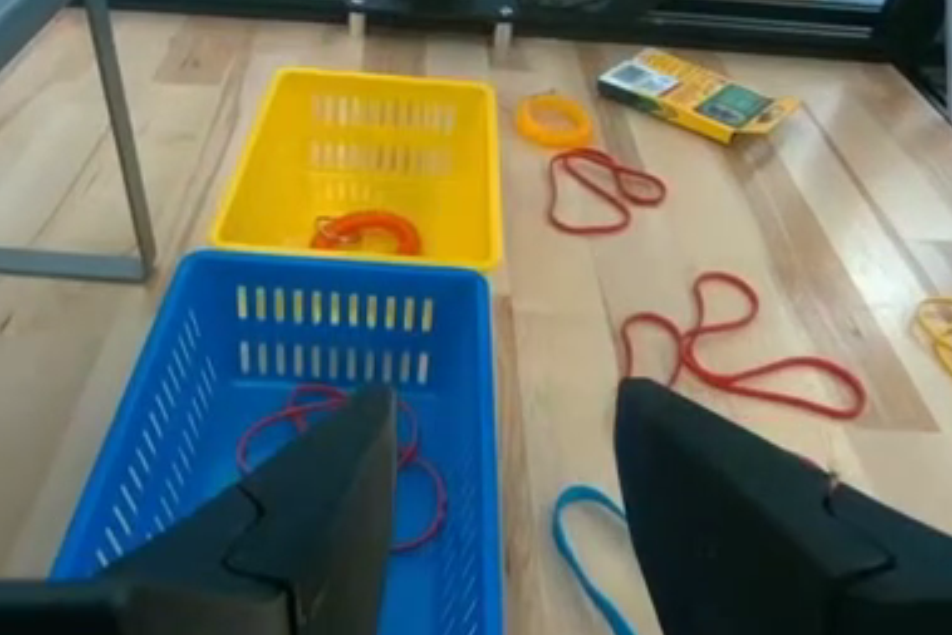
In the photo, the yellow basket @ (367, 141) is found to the left of the gripper.
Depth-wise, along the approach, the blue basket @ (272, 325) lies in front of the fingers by 193mm.
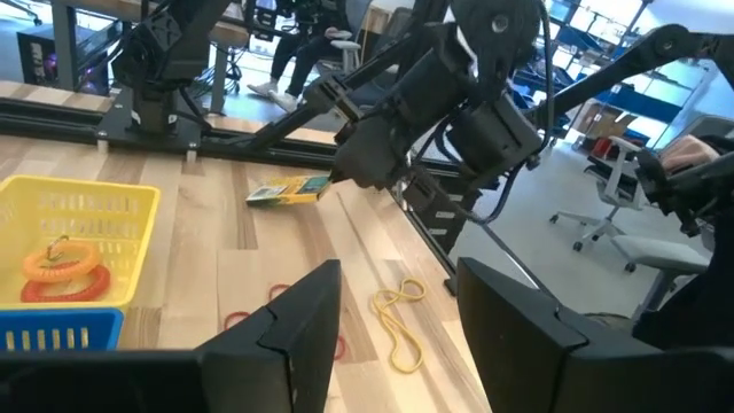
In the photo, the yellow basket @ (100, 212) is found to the left of the gripper.
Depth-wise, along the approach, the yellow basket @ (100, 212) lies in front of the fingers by 223mm.
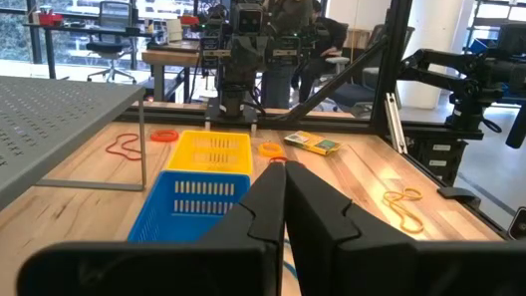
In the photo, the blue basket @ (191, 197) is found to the left of the gripper.
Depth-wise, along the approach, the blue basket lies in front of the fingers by 258mm.
